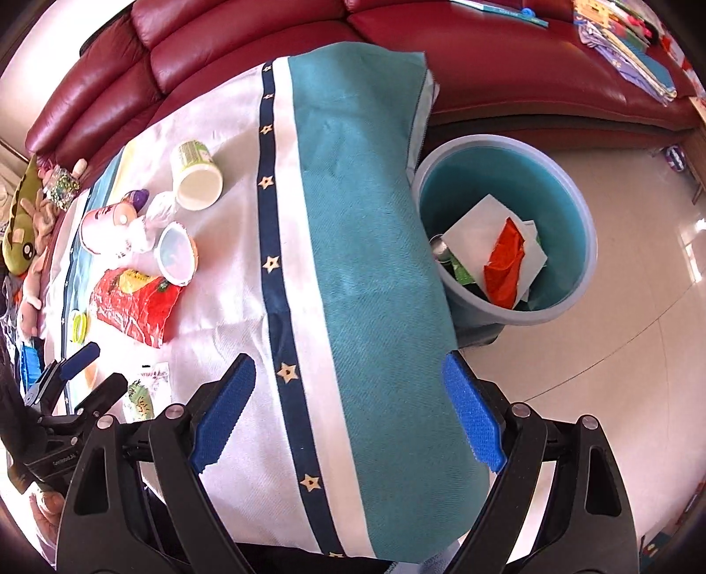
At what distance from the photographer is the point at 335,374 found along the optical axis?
0.608 ft

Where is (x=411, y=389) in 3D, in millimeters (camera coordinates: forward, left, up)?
(171, -42, -71)

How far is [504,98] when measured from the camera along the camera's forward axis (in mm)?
387

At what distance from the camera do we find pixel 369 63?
1.186 ft

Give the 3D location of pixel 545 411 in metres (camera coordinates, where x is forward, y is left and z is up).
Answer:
(0.517, -0.515, -0.332)

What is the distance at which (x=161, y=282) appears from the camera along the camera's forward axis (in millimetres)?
234

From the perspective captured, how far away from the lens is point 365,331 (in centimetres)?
18.9

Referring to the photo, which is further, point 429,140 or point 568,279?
point 429,140

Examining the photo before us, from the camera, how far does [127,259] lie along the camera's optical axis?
0.925 ft

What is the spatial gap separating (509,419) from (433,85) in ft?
1.679

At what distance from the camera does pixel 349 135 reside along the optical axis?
0.242m

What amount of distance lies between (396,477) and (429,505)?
0.037 m

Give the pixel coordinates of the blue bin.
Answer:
(503, 221)

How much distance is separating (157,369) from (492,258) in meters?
0.406

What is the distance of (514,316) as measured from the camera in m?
0.218

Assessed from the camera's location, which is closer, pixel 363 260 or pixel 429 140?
pixel 363 260

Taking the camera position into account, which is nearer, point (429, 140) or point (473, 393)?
point (473, 393)

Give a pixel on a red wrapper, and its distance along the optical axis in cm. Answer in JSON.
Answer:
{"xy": [505, 261], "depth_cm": 28.6}

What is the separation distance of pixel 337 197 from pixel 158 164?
1.132ft
